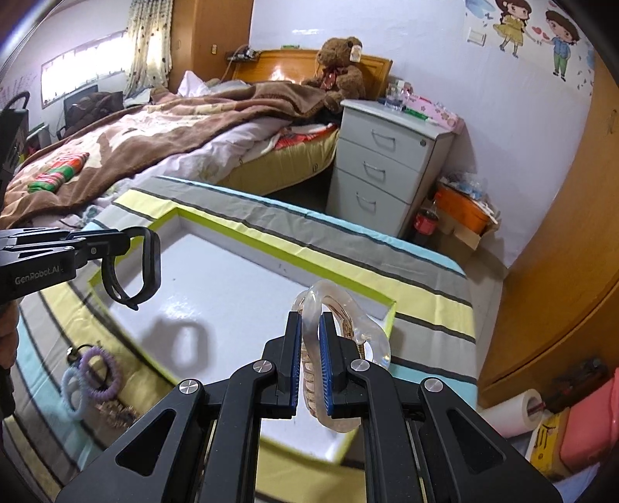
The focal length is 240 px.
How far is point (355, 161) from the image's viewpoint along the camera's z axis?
91.8 centimetres

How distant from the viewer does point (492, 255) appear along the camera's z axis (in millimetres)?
1050

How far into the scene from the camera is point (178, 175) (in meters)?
0.525

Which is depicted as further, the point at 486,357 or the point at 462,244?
the point at 462,244

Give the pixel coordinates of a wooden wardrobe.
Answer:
(561, 271)

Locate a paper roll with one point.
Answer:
[515,410]

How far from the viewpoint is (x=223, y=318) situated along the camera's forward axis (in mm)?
208

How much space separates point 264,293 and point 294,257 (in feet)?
0.155

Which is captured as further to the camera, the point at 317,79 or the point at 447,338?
the point at 317,79

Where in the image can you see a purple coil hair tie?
[101,373]

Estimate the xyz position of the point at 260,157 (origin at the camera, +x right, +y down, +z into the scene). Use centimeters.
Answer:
(-16.4, -35.3, 75.8)

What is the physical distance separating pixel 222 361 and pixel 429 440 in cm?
17.6

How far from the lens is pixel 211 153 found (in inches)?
23.01

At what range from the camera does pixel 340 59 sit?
81.1 cm

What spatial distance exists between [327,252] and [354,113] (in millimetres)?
771

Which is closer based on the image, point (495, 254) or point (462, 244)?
point (462, 244)

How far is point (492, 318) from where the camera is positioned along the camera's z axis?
85.0cm

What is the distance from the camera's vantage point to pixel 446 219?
0.934 m

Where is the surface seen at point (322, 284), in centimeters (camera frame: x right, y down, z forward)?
(0.9, 1.4, 14.0)

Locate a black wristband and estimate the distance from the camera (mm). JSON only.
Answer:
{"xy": [149, 267], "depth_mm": 144}

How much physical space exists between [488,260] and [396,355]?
1291 mm
